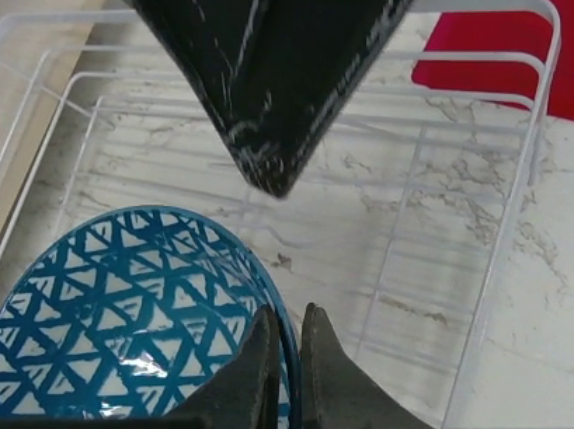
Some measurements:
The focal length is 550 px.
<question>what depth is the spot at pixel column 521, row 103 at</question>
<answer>0.327 metres</answer>
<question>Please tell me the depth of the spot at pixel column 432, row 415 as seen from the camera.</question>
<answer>0.292 metres</answer>
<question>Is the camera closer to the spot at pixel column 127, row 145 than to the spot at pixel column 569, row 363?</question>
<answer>nope</answer>
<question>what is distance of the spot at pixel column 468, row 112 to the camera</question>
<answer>0.342 metres</answer>
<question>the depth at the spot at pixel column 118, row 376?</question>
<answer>0.198 metres</answer>
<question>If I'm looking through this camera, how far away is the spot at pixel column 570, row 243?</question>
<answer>0.289 metres</answer>
